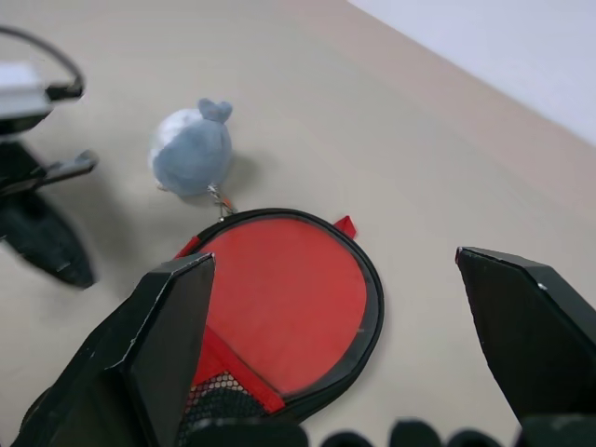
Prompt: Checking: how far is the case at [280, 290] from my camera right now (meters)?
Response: Estimated at 0.294 m.

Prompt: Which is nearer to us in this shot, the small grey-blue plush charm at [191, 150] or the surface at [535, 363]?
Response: The closer one is the surface at [535, 363].

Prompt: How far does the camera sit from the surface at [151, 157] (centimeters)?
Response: Around 30.2 cm.

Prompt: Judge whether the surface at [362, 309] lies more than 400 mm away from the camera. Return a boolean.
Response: False

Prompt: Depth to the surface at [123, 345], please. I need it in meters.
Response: The camera is 0.061 m from the surface at [123, 345].

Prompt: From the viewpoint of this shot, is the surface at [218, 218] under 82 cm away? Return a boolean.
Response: True

